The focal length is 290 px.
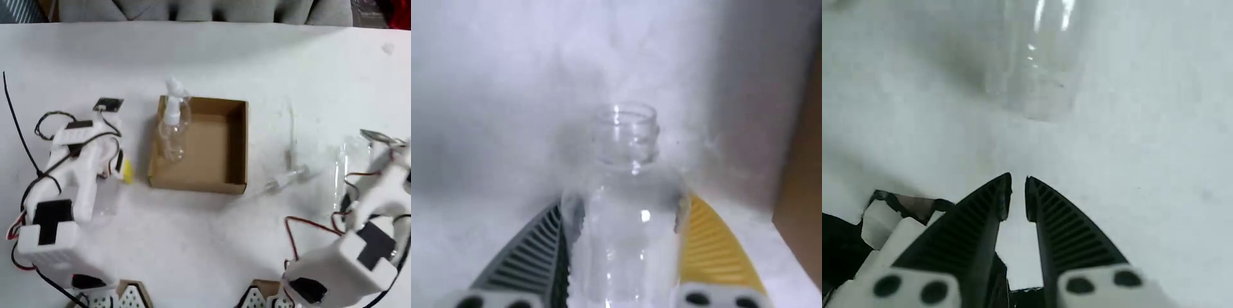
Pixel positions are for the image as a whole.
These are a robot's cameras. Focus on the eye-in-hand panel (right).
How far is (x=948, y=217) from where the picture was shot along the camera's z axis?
10.4 centimetres

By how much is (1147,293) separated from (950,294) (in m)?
0.048

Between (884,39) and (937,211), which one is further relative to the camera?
(937,211)

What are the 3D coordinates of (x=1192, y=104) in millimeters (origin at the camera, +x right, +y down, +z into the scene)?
(74, -23, 134)

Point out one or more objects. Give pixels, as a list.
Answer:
- clear bottle (1037,71)

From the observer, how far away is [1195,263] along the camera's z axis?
0.197 m

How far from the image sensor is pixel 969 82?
0.504 feet

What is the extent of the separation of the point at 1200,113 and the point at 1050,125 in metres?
0.072

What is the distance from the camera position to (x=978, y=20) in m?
0.134

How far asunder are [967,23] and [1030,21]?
30mm

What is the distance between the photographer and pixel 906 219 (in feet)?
0.742

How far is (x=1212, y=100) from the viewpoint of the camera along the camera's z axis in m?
0.131

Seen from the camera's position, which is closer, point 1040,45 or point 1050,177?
point 1040,45

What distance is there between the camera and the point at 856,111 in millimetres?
185

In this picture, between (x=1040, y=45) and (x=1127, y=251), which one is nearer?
(x=1040, y=45)

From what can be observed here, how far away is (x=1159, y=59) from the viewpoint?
0.414ft

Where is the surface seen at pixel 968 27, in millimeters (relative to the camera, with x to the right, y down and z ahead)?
(-30, -60, 137)

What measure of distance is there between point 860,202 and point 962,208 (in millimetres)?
183
